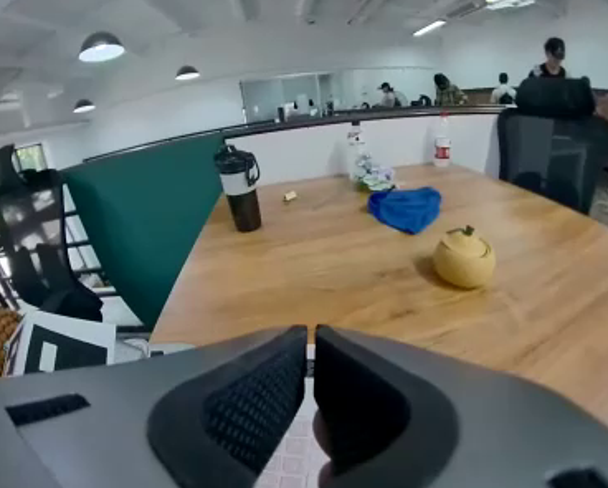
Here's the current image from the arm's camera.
Q: What is the depth separation between point <200, 285> and point <195, 171>, the farther of the two in millimeters?
A: 467 mm
Q: How far is the dark coffee cup seen at <237, 189> located from the blue cloth seen at <407, 209> in millimeters?
A: 409 mm
Q: I'd like the distance from the camera to point <256, 227>. Answer in millimeters.
A: 623 mm
